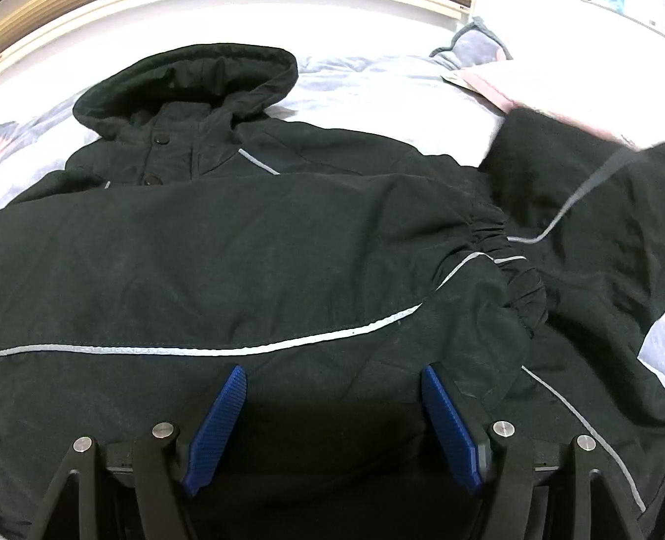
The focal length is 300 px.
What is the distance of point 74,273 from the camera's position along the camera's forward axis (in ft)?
0.426

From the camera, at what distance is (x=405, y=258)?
0.493 feet

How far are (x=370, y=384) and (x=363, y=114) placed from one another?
378mm

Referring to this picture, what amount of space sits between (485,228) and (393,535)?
0.519 feet

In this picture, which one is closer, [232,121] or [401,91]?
[232,121]

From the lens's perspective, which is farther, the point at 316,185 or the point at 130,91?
the point at 130,91

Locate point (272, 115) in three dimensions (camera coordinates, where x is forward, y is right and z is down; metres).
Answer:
(0.358, -0.078, -0.203)

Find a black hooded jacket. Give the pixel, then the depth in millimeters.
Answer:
(224, 254), 146 millimeters

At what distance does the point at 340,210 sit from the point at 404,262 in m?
0.043

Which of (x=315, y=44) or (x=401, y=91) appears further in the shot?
(x=315, y=44)

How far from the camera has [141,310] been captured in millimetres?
122

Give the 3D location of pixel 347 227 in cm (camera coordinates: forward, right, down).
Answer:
(15.2, 0.7, -2.1)

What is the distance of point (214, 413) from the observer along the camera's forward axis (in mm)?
78

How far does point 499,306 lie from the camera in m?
0.128

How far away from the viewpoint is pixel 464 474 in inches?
2.41

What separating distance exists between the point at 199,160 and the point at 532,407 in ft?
0.889

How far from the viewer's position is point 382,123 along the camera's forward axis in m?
0.362

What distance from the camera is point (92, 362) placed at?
102mm
